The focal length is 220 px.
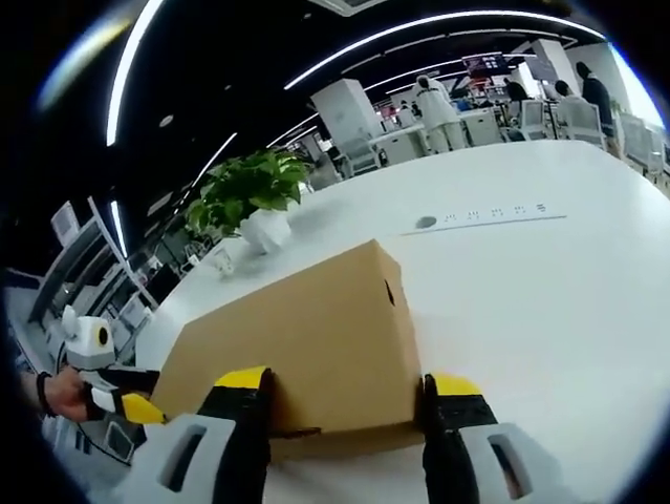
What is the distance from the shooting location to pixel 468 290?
0.668 ft

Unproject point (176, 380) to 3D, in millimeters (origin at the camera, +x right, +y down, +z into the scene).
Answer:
(-157, 119, 147)

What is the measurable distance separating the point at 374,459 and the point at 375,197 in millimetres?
593

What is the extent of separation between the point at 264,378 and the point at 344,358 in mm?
43

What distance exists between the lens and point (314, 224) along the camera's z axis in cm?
66.8

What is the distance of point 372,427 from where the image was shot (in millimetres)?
64

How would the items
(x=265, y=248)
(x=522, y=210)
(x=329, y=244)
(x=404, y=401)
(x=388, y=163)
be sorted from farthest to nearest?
(x=388, y=163)
(x=265, y=248)
(x=329, y=244)
(x=522, y=210)
(x=404, y=401)

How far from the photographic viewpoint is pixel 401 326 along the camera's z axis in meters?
0.109

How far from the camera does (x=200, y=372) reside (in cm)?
14.2

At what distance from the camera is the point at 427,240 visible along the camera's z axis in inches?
12.43

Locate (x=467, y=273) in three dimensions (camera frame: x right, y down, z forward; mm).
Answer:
(152, 22, 223)

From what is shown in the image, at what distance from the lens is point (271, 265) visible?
550mm

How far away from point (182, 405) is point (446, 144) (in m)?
2.836

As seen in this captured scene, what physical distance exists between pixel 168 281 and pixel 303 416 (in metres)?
2.852

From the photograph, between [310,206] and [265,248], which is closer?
[265,248]

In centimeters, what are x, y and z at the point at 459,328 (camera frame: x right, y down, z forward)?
(11.6, 6.9, 17.4)

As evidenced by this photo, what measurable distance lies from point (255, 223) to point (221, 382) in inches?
21.72

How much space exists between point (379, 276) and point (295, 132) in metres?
6.399

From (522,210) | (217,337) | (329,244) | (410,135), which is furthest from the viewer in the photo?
(410,135)

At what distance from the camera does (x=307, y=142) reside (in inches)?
217.60

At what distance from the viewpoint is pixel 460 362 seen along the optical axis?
145mm

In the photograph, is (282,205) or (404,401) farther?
(282,205)

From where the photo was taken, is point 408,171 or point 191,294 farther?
point 191,294
